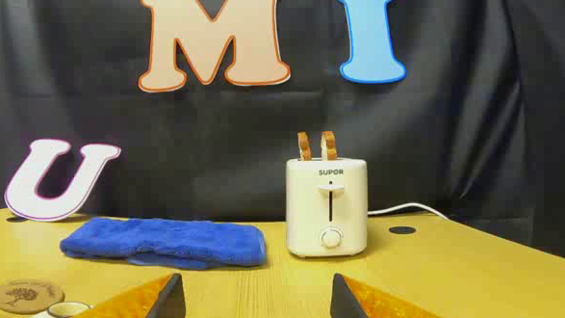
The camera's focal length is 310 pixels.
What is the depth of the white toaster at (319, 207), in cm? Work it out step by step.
True size: about 12.4 cm
Endpoints: (286, 207), (367, 207)
Size in the image = 367 - 286 = 81 px
Depth = focal length * true size / size in the image = 310 * 12.4 / 81 = 47.5 cm
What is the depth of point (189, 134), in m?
0.742
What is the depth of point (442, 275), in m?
0.337
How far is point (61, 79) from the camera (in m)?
0.750
